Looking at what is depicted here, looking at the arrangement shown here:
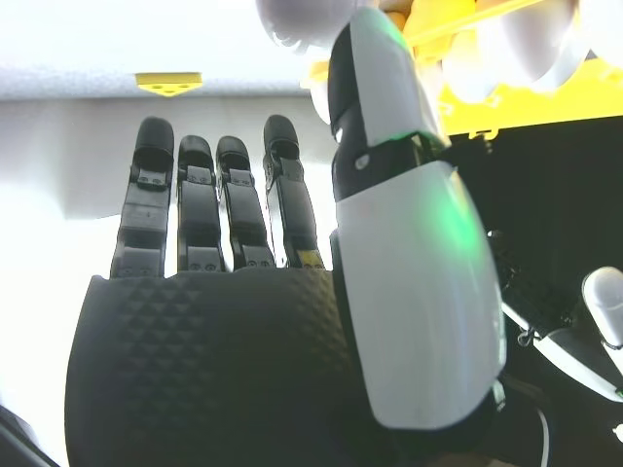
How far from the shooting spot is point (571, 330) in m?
0.244

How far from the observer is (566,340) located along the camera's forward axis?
242 mm

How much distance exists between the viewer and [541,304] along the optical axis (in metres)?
0.262
